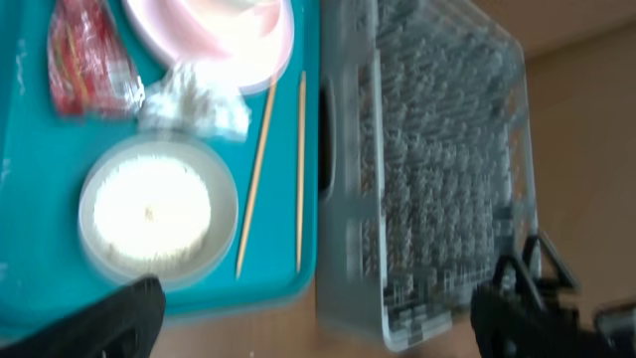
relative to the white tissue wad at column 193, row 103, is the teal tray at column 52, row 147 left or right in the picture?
Left.

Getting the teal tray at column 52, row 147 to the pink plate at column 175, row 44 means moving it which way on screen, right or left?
Right.

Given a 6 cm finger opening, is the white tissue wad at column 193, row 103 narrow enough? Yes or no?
No.

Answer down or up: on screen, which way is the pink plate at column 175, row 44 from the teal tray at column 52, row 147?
Up.

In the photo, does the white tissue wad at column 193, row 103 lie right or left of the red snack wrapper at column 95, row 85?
Right.

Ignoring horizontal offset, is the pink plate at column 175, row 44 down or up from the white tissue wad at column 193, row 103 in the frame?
Up.

